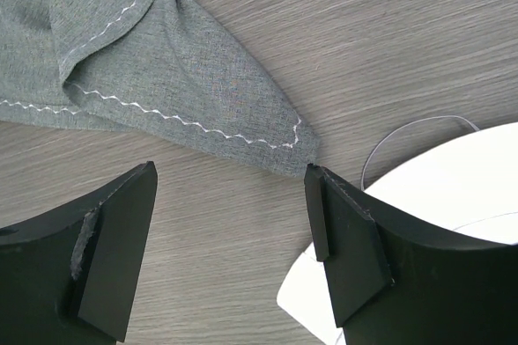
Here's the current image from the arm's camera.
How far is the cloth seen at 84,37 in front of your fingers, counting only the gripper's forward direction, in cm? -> 21.7 centimeters.
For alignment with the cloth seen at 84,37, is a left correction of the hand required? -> Yes.
